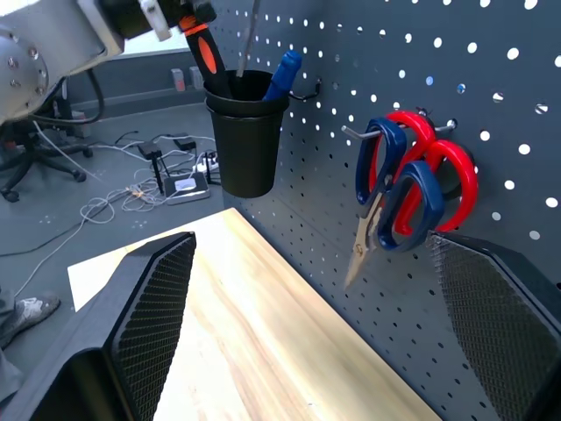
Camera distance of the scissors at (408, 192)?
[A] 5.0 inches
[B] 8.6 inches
B
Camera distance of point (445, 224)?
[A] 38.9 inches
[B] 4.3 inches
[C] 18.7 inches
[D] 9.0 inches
D
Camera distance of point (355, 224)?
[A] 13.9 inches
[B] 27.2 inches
A
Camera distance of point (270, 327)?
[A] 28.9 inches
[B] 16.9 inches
B
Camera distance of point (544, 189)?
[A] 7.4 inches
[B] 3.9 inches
A
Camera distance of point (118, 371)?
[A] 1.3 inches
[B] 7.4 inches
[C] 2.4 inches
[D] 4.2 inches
C
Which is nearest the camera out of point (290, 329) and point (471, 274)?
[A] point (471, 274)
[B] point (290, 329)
A
